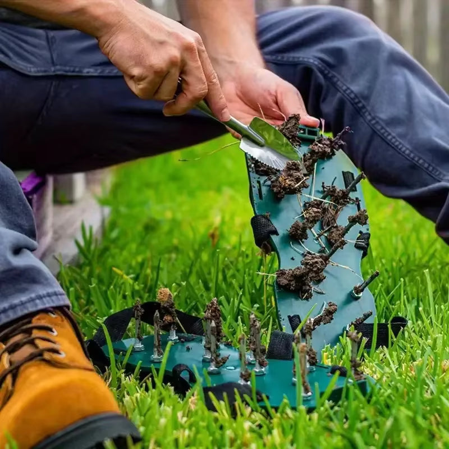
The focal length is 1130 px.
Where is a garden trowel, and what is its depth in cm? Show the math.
Position in the image: (259, 140)
Edges: (178, 89), (305, 169)
Size in pixels = √((305 − 178)² + (169 − 89)²) = 150 px
True size ≈ 17.5 cm
Depth = focal length × true size / size in pixels = 1130 × 17.5 / 150 = 131.8 cm
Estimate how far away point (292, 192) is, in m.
1.303
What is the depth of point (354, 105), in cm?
139.0
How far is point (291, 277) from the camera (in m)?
1.214
